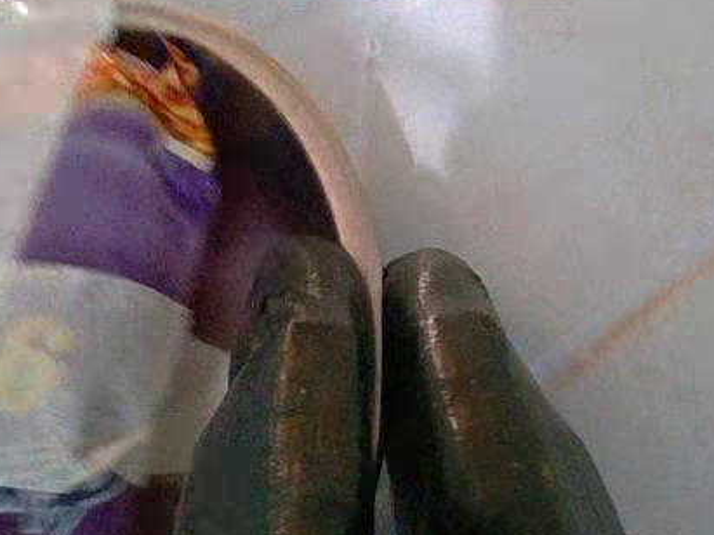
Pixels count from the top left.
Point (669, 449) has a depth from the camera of 87 mm.
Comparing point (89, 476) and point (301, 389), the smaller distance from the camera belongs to point (301, 389).
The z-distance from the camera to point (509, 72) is 121 mm.
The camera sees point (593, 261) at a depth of 101 mm.
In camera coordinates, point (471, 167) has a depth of 118 mm.
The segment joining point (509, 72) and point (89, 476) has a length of 93 mm.
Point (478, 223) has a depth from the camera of 113 mm.
